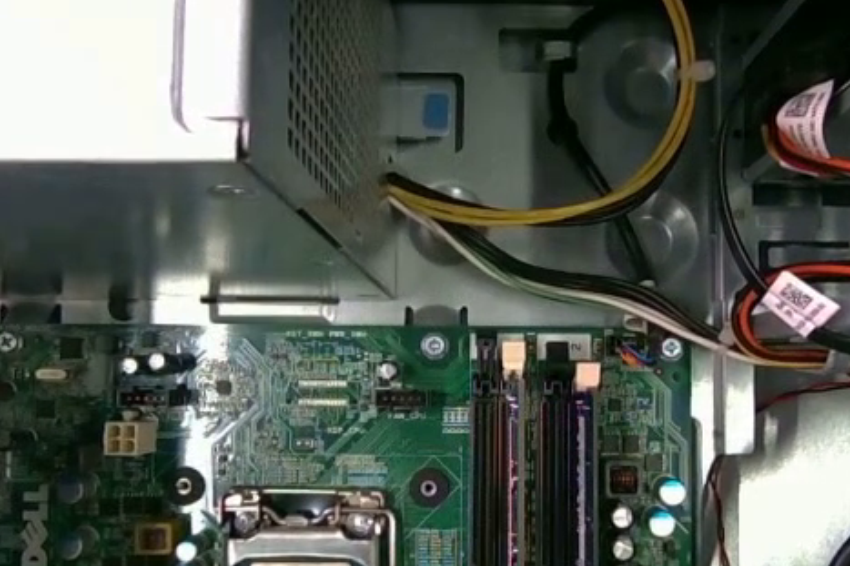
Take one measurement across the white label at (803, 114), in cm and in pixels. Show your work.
Physical size ≈ 1.4 cm
Edge pixels: (801, 152), (805, 92)
Size in the image = √((805 − 801)² + (152 − 92)²) = 60 px
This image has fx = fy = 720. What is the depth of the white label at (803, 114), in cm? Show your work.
Distance = focal length × physical size / size in the image = 720 × 1.4 / 60 = 16.8 cm
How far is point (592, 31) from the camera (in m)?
0.236
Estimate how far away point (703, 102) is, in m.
0.232
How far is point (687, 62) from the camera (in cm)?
17.5
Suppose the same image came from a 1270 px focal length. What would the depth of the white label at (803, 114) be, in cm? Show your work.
Distance = focal length × physical size / size in the image = 1270 × 1.4 / 60 = 29.6 cm
